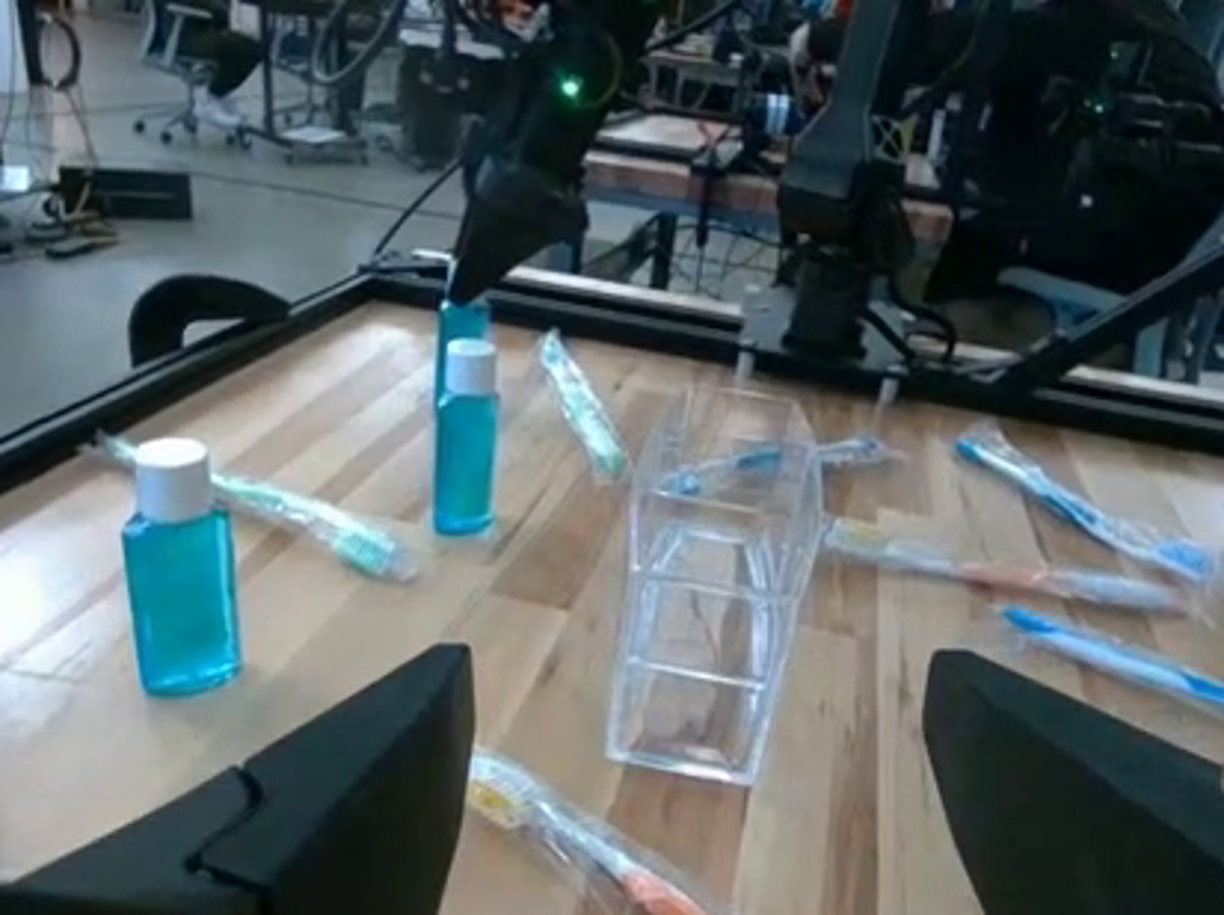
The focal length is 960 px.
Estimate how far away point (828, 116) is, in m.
0.654
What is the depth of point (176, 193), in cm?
428.3
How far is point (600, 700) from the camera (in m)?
0.367
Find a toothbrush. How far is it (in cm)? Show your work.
Position in the image: (991, 454)
Endpoints: (958, 440), (1211, 576)
Span in the image = sqrt((1211 - 958)^2 + (576 - 440)^2) = 287 px
Real span ≈ 17.5 cm
Distance = focal length * real span / span in the image = 960 * 17.5 / 287 = 58.5 cm
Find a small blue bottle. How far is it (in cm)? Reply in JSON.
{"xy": [182, 572], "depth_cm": 32.3}
